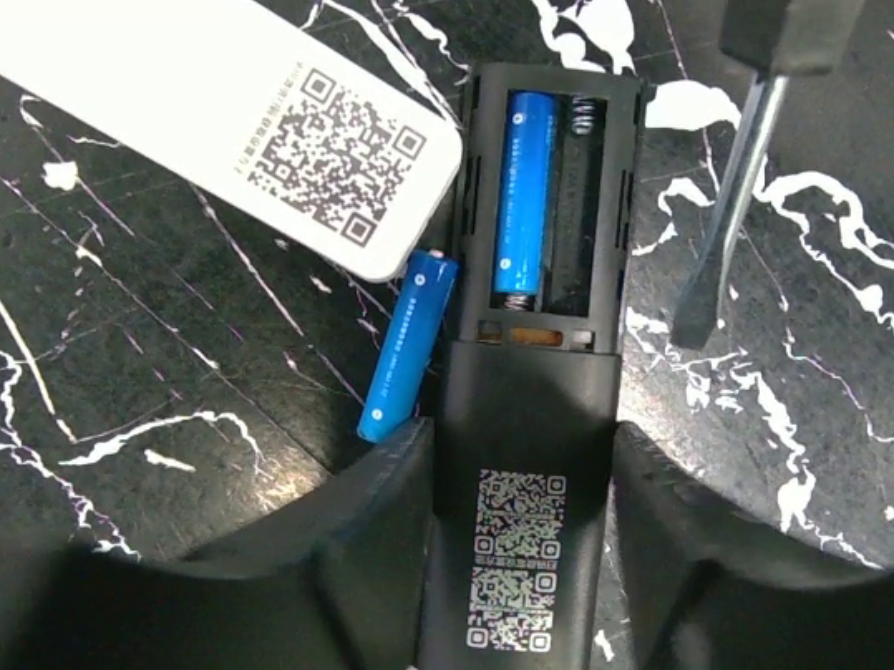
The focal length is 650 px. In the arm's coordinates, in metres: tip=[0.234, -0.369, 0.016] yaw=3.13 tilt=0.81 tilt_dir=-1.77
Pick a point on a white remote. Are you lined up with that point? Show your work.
White remote: at (125, 37)
Where the gripper would land if it went straight down: (519, 434)
Gap right in the image ≈ -0.077 m
Gap up in the image ≈ 0.078 m
Image right, in the arm's axes = (cos(yaw), sin(yaw)) = (cos(3.13), sin(3.13)) = (-1.000, 0.012)
Image up, in the arm's axes = (-sin(yaw), cos(yaw)) = (-0.012, -1.000)
Move = gap right · image right + gap up · image up = -0.077 · (-1.000, 0.012) + 0.078 · (-0.012, -1.000) = (0.076, -0.079) m
New position = tip + move = (0.234, -0.369) + (0.076, -0.079) = (0.310, -0.448) m
Distance to move = √(0.076² + (-0.079)²) = 0.110 m
Lined up (within 0.02 m)? 0.110 ≥ 0.02, so no
